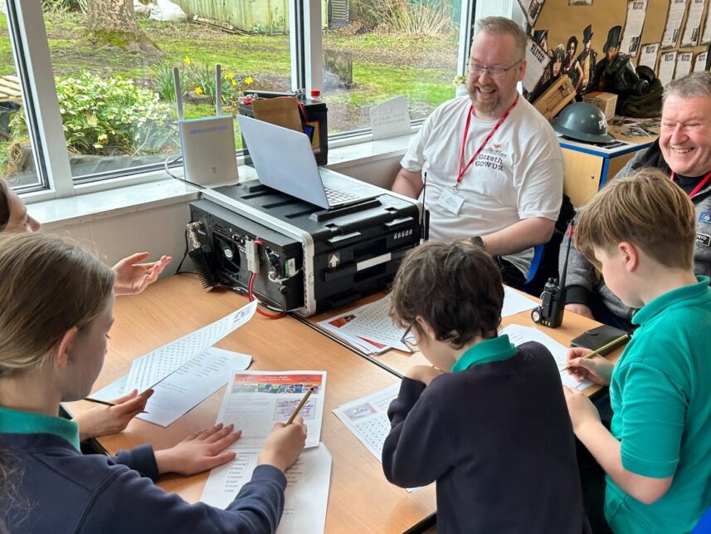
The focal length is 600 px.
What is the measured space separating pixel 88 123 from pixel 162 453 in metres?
1.30

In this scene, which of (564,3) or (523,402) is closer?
(523,402)

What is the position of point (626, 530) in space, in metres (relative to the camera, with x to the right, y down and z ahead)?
(0.54, 0.52, 1.19)

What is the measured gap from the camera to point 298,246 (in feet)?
5.09

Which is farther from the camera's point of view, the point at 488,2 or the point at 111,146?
the point at 488,2

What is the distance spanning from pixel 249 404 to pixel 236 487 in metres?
0.24

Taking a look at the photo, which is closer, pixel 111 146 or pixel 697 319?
pixel 697 319

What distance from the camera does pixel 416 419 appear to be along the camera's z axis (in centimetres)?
96

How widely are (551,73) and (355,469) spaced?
8.64 ft

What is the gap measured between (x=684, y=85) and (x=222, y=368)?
1607mm

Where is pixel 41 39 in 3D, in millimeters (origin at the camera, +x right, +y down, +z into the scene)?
(-906, -657, 1765)

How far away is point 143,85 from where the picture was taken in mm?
2077

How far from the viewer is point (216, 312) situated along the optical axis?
170 cm

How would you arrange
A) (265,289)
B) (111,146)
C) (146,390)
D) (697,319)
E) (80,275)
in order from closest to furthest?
(80,275)
(697,319)
(146,390)
(265,289)
(111,146)

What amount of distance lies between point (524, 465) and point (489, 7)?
2652 mm

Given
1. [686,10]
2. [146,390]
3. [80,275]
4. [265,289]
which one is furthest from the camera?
[686,10]

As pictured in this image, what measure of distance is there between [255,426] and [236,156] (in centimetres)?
112

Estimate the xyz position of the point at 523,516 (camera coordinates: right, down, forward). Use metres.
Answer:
(0.26, 0.39, 0.93)

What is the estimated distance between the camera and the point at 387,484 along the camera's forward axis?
1078mm

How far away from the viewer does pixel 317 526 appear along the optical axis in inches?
38.7

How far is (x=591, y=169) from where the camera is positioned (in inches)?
109

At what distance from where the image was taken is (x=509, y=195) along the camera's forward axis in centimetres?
227

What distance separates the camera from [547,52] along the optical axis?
305 centimetres
